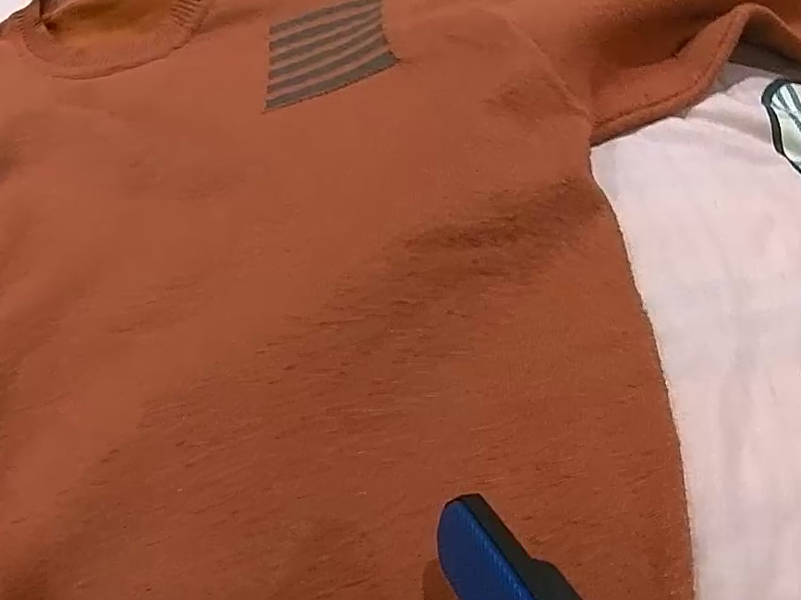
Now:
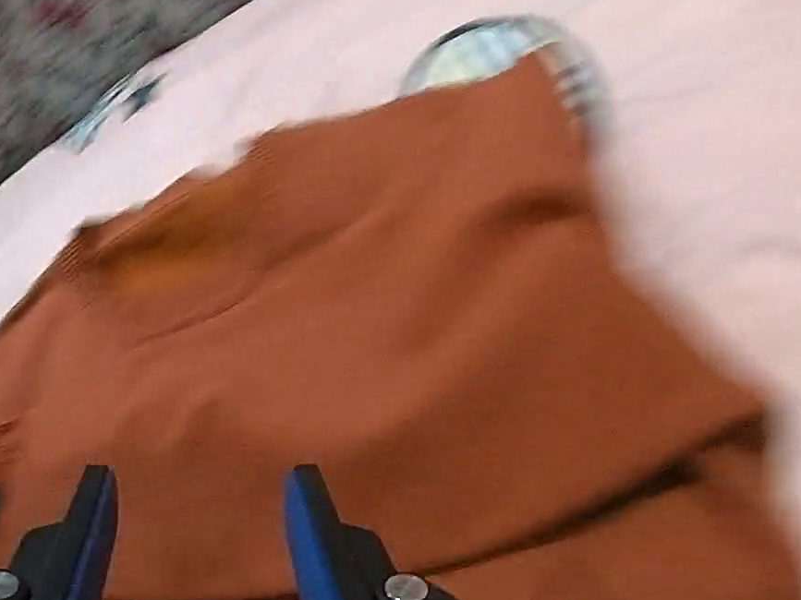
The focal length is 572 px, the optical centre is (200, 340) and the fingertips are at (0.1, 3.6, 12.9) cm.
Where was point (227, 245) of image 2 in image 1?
[169, 16]
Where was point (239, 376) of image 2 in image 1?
[150, 110]
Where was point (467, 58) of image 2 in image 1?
out of view
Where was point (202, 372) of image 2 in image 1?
[118, 106]
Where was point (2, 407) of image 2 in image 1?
out of view
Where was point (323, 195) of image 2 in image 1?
out of view
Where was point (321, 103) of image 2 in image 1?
out of view
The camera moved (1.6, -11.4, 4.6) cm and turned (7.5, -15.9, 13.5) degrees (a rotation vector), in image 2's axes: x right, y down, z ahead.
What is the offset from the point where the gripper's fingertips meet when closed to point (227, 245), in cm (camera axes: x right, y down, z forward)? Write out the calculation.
Same point in image 1: (169, 16)
Lens distortion: too large to triangulate
Depth by eye ≈ 29.8 cm
Right of the camera = (x - centre x) * depth / focal length = (227 - 200) * 29.8 / 572 = 1.4 cm
Down from the camera = (y - centre y) * depth / focal length = (245 - 340) * 29.8 / 572 = -4.9 cm
From the fingertips = (right, down, depth) - fingertips = (1.4, -4.9, 29.8) - (0.1, 3.6, 12.9) = (1.3, -8.5, 16.9) cm
Between the fingers? no
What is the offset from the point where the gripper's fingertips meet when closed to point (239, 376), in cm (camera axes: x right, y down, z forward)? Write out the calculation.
Same point in image 1: (150, 110)
Lens distortion: too large to triangulate
Depth by eye ≈ 23.7 cm
Right of the camera = (x - centre x) * depth / focal length = (239 - 200) * 23.7 / 572 = 1.6 cm
Down from the camera = (y - centre y) * depth / focal length = (376 - 340) * 23.7 / 572 = 1.5 cm
From the fingertips = (right, down, depth) - fingertips = (1.6, 1.5, 23.7) - (0.1, 3.6, 12.9) = (1.5, -2.1, 10.8) cm
Between the fingers? no
